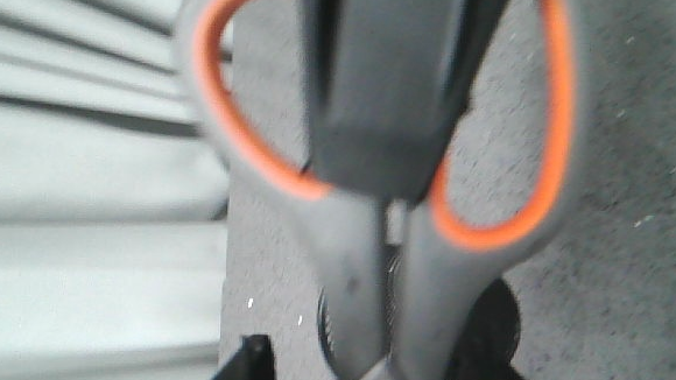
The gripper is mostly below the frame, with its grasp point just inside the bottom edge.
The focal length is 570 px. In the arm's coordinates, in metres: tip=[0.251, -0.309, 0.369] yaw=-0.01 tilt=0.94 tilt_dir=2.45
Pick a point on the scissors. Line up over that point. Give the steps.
Scissors: at (378, 275)
Going straight down, the gripper lands at: (364, 379)
Error right in the picture ≈ 0.012 m
Error up in the picture ≈ 0.019 m
Picture right, in the arm's axes = (cos(yaw), sin(yaw)) = (cos(-0.01), sin(-0.01)) = (1.000, -0.010)
Picture up, in the arm's axes = (-sin(yaw), cos(yaw)) = (0.010, 1.000)
Move = error right × picture right + error up × picture up = 0.012 × (1.000, -0.010) + 0.019 × (0.010, 1.000) = (0.012, 0.019) m
New position = tip + move = (0.251, -0.309) + (0.012, 0.019) = (0.263, -0.290) m
Distance to move = √(0.012² + 0.019²) = 0.022 m
Lined up before moving (within 0.02 m)? 0.022 ≥ 0.02, so no
